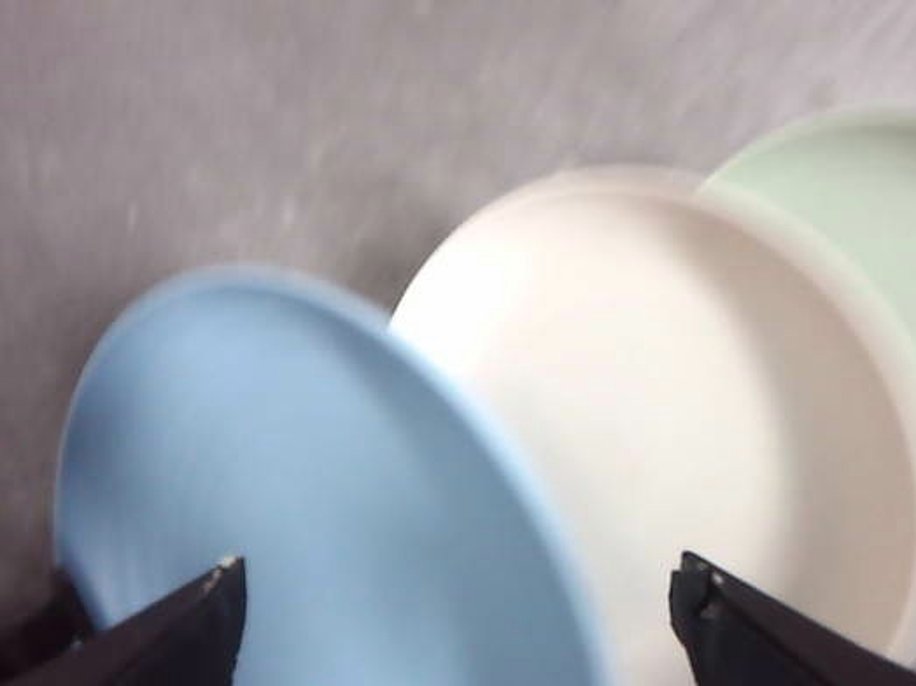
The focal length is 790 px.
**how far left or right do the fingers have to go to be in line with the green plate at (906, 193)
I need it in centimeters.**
19.7 cm to the right

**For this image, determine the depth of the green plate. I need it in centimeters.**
roughly 35.5 cm

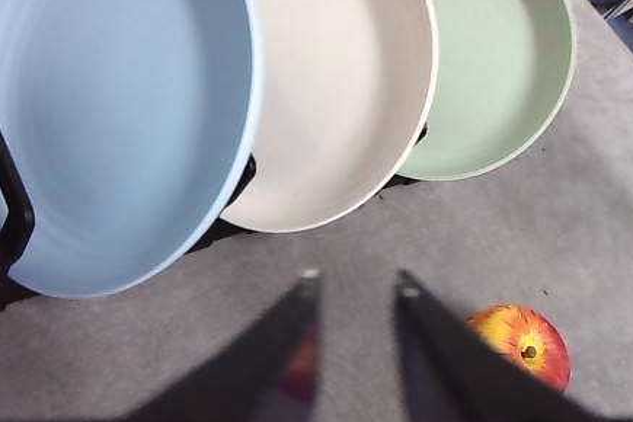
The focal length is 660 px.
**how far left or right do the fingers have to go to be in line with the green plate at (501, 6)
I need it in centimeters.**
11.4 cm to the right

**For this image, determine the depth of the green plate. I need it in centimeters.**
roughly 52.8 cm

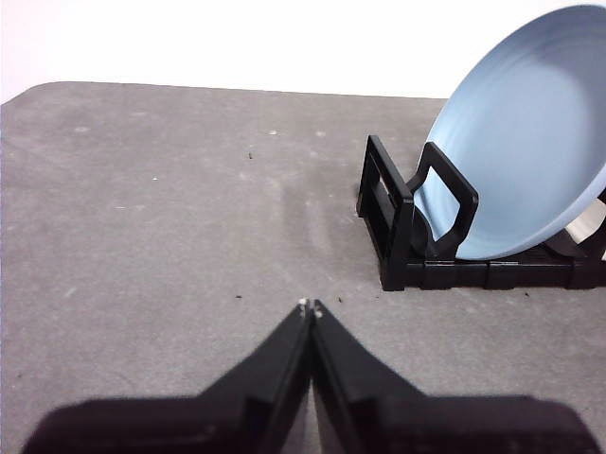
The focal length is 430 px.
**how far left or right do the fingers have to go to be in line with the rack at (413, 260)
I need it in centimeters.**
7.7 cm to the right

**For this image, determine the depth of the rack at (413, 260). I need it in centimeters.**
roughly 32.2 cm

